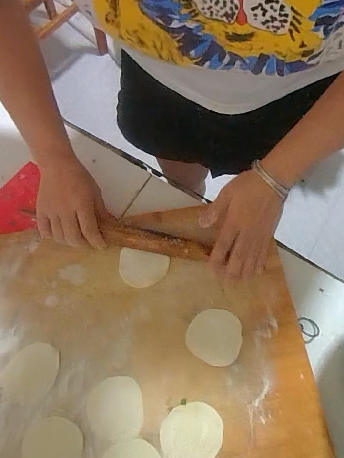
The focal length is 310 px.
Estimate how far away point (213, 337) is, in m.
0.397
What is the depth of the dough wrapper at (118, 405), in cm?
37.1
